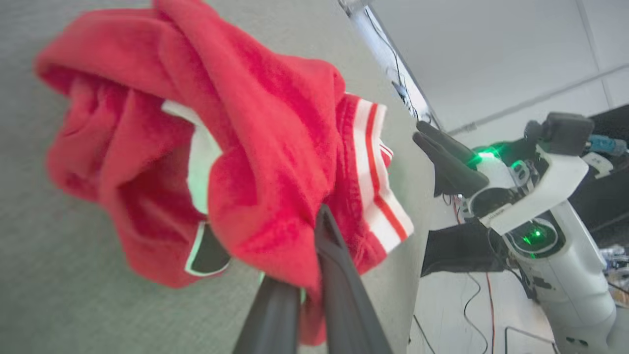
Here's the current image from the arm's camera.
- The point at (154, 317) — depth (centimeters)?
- 13.0 cm
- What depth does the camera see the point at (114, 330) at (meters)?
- 0.116 m
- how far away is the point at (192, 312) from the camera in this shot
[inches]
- 5.7 in
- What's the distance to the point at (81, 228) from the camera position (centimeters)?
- 12.1 cm
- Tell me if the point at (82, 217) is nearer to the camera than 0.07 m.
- no
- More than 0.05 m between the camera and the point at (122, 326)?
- yes
